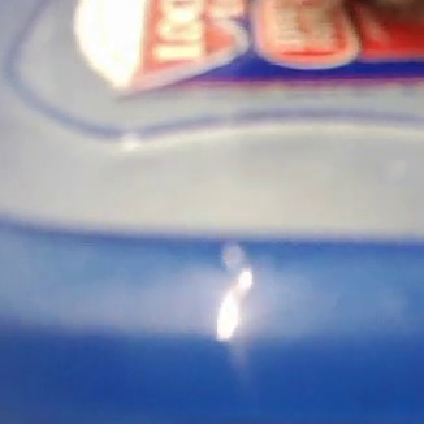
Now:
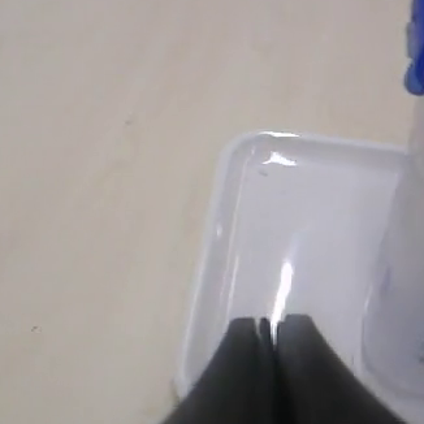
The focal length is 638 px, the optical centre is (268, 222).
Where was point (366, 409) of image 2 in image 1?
on the gripper
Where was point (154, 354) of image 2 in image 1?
out of view
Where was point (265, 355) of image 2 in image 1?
on the gripper
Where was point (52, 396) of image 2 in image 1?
out of view
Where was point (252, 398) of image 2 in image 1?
on the gripper
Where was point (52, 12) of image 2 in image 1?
out of view
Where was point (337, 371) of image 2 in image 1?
on the gripper
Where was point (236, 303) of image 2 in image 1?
out of view
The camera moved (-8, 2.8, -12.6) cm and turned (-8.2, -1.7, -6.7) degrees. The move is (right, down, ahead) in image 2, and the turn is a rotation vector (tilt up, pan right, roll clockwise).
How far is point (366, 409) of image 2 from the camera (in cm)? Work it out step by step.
In image 1: it moves with the camera, so can't triangulate
Estimated depth ~ 8.1 cm
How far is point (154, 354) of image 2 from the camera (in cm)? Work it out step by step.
In image 1: out of view, so can't triangulate
Estimated depth ~ 29.6 cm
